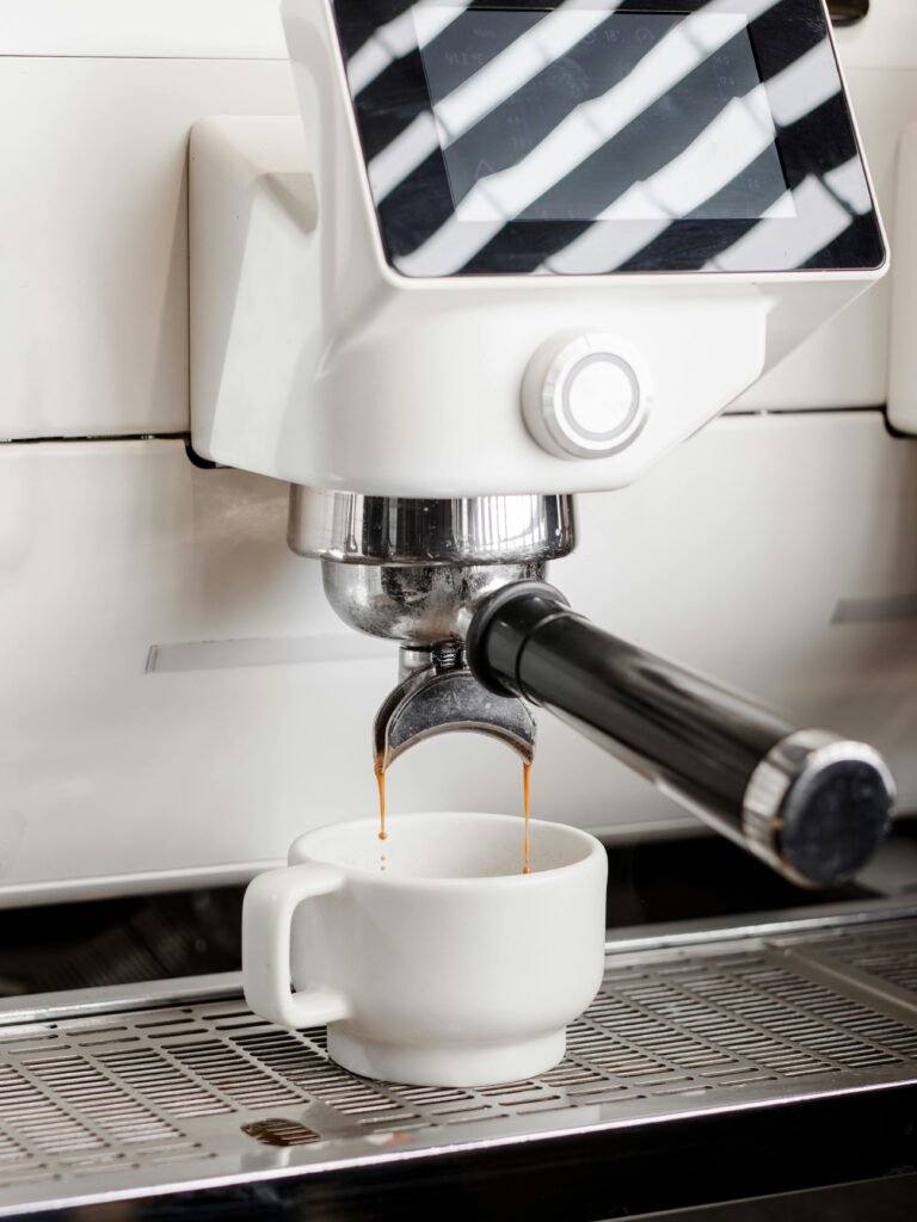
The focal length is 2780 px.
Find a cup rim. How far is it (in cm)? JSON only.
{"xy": [454, 881], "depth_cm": 73.9}
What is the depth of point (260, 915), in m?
0.74
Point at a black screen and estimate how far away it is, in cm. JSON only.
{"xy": [591, 99], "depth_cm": 71.2}
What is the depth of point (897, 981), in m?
0.84
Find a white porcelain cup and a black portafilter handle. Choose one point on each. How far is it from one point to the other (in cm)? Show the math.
White porcelain cup: at (430, 945), depth ≈ 73.8 cm
Black portafilter handle: at (690, 734), depth ≈ 63.4 cm
Difference across the image ≈ 8.5 cm
Depth difference = 73.8 - 63.4 = 10.4 cm
Total distance = sqrt(difference across the image^2 + depth difference^2) = sqrt(8.5^2 + 10.4^2) = 13.4 cm
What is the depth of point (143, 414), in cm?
80.4
